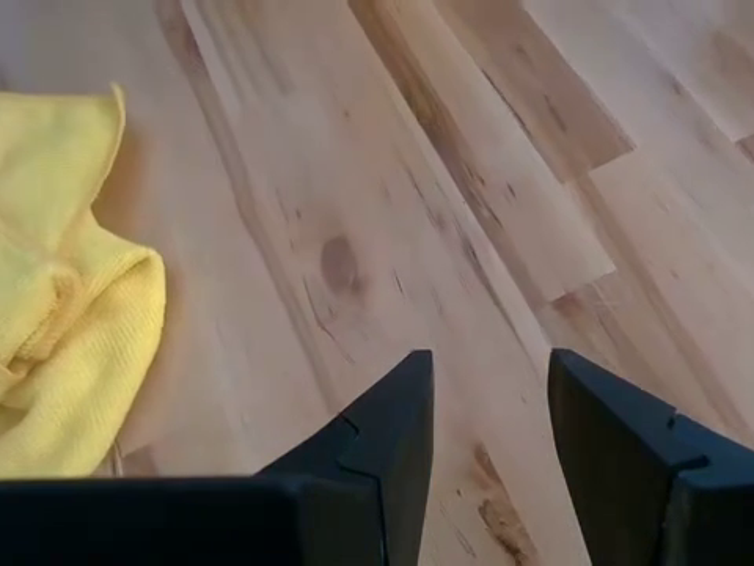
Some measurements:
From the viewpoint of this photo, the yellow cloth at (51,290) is 19.7 centimeters away.
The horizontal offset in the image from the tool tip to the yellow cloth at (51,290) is 16.6 centimeters to the left.
